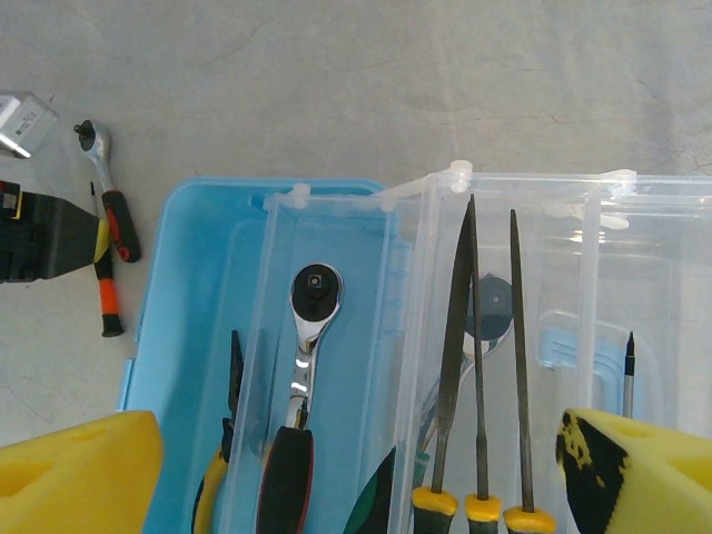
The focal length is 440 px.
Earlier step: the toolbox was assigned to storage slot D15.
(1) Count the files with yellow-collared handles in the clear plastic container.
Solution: There are three files with yellow-collared handles.
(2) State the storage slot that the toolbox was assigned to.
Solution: Slot D15.
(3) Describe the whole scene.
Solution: A blue plastic box and a clear plastic container holding hand tools such as ratchets, pliers and files sit on a grey floor. More tools lie on the floor to the left, and two yellow gripper fingers show at the bottom edges of the view.
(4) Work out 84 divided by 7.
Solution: It is 12.
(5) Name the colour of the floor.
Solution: The floor is grey.
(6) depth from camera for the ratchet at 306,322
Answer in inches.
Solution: 8.5
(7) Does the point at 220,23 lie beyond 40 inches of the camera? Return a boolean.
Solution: false
